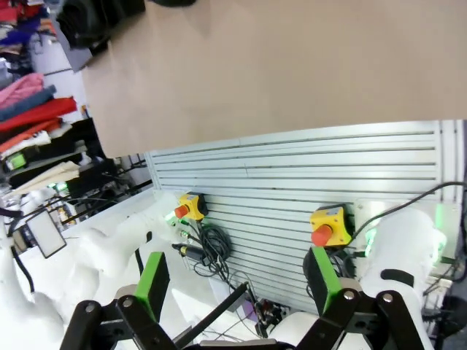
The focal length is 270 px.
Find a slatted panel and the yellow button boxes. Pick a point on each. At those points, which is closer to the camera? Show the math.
Slatted panel: pixel (292, 168), depth ~ 62.4 cm
Yellow button boxes: pixel (330, 219), depth ~ 53.8 cm
Compare the depths: 53.8 < 62.4
Closer to the camera: yellow button boxes
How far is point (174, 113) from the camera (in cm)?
60.8
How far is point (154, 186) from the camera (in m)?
1.122
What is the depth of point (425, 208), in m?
0.427
